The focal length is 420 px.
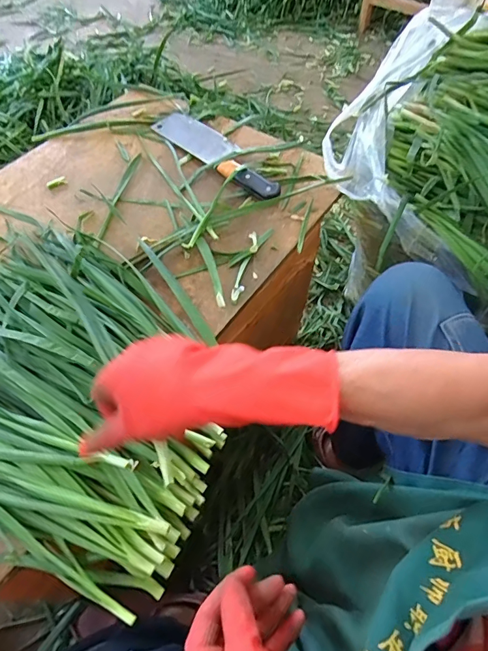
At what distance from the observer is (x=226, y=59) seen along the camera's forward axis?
5.062ft

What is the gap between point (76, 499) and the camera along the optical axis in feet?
1.089

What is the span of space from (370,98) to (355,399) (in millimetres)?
476

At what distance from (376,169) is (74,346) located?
0.436m

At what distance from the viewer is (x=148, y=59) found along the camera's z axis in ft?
3.804

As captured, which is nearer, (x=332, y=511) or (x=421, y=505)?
(x=421, y=505)

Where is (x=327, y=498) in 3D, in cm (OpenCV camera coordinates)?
(9.5, 19.7, 47.5)

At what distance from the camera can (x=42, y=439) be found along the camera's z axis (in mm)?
367

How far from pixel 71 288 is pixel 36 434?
0.538 feet

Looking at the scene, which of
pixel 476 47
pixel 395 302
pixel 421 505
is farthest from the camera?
pixel 476 47

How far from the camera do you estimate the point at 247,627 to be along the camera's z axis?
0.267 metres

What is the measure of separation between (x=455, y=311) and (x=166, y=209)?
0.398m

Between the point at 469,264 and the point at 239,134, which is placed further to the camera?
the point at 239,134

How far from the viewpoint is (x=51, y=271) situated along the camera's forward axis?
467 millimetres

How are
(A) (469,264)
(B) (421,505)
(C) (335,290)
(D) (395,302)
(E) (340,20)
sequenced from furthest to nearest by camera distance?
(E) (340,20), (C) (335,290), (A) (469,264), (D) (395,302), (B) (421,505)

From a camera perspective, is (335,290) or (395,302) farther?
(335,290)

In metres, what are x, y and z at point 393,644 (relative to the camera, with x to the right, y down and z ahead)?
(0.094, 0.201, 0.263)

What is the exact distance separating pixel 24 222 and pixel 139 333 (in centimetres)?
27.9

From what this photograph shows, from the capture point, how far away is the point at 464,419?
0.908ft

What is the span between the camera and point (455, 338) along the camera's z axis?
0.418 m

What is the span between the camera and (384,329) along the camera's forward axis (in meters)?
0.449

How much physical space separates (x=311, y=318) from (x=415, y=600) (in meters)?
0.634

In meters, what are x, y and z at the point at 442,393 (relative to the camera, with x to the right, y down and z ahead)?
(0.127, 0.043, 0.268)
